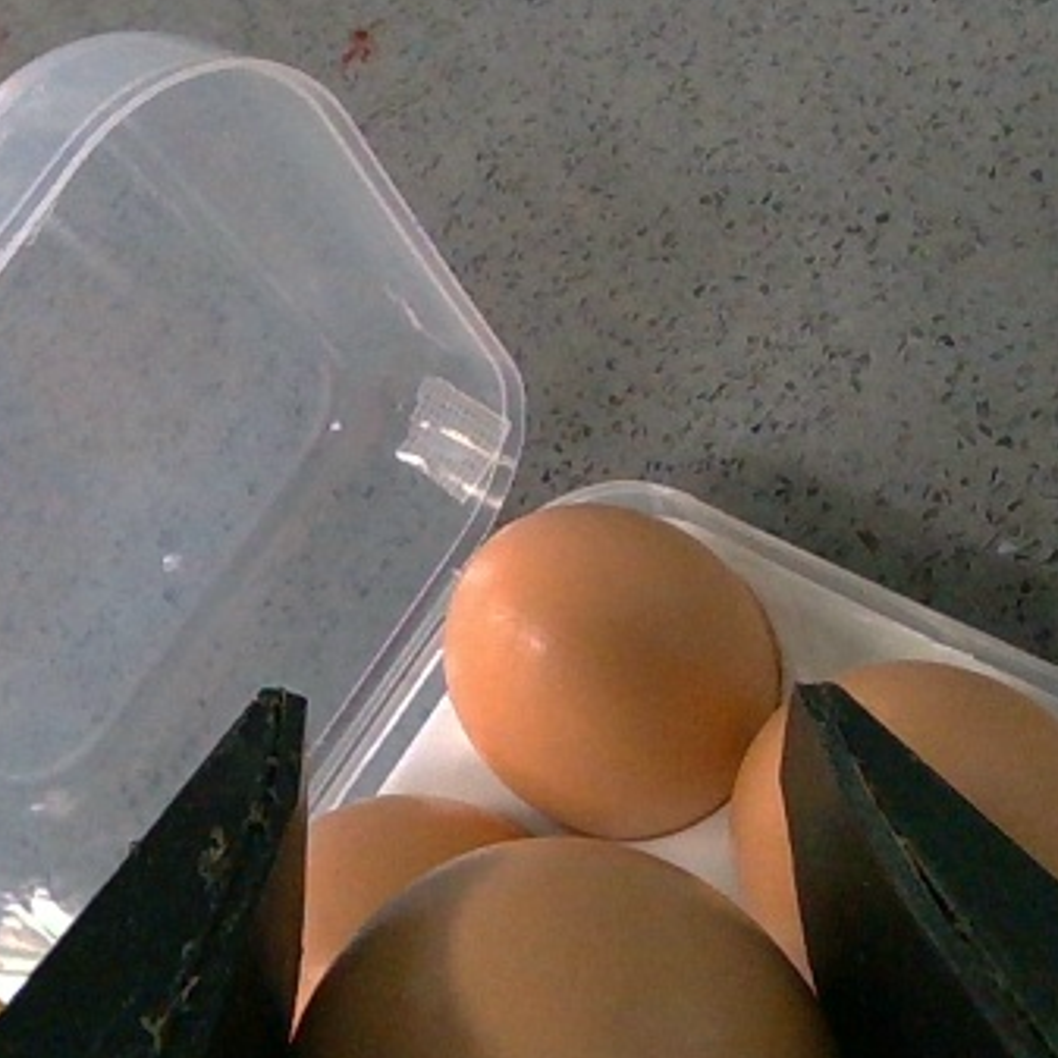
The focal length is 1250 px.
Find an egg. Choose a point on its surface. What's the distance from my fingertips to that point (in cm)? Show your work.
Where the fingertips would meet: at (512, 729), depth ≈ 10.0 cm
Egg: at (610, 654), depth ≈ 15.3 cm
Ahead = object depth − fingertip depth = 15.3 − 10.0 = 5.3 cm
Right of the fingertips ≈ 1.6 cm
Down from the fingertips ≈ 0.3 cm
Total distance = √(ahead² + right² + down²) = √(5.3² + 1.6² + 0.3²) = 5.5 cm
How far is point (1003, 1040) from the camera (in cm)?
6.5
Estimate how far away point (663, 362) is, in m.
0.24
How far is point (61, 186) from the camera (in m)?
0.12
